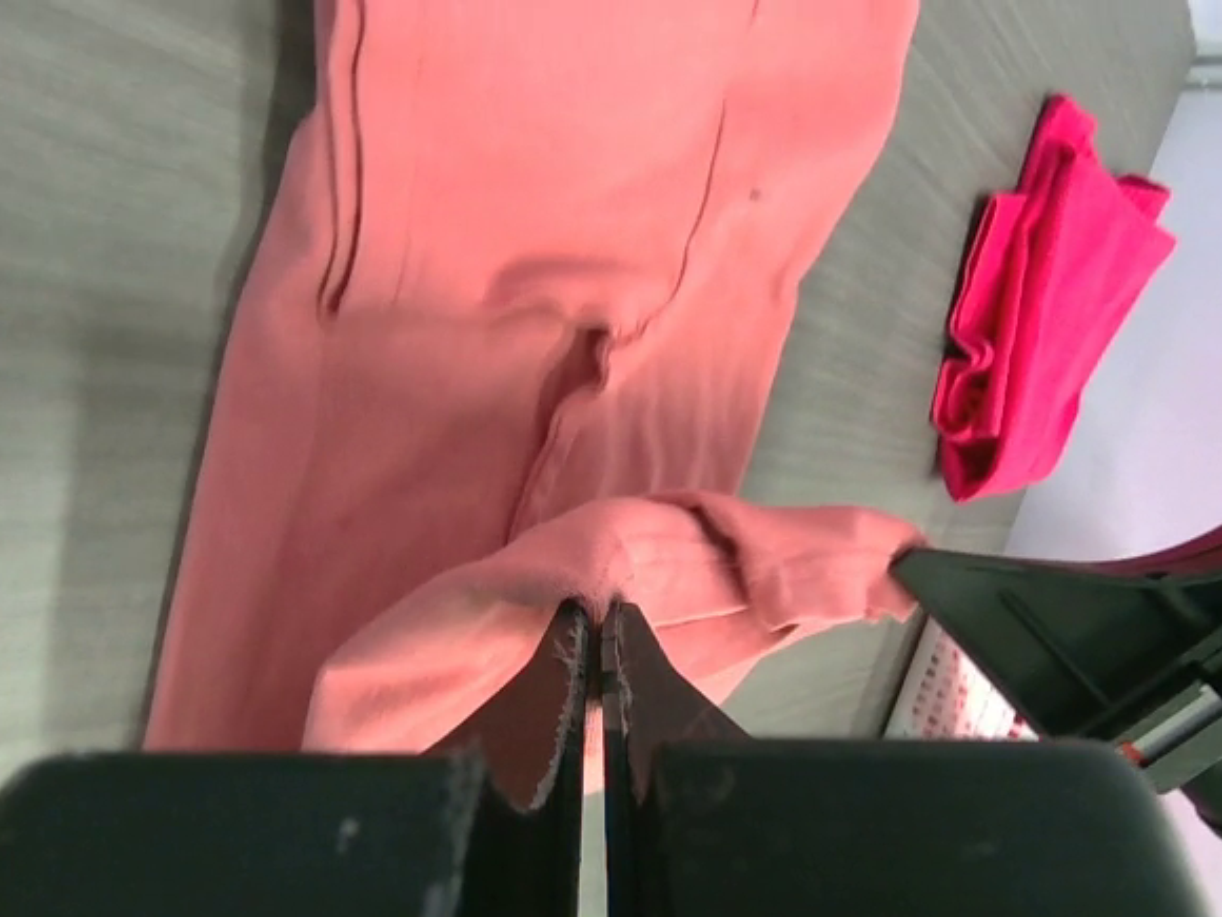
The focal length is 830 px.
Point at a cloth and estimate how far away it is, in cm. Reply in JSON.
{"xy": [1069, 247], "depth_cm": 49.1}
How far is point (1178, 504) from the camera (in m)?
0.691
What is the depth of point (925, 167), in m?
0.391
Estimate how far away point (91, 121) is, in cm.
15.2
